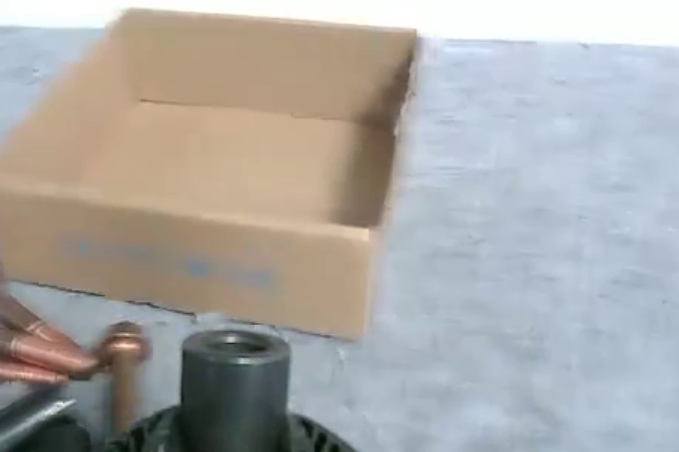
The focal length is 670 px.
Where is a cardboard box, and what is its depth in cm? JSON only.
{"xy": [204, 166], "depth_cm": 32.9}
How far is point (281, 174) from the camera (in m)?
0.323
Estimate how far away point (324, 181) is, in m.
0.318
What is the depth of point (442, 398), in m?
0.234
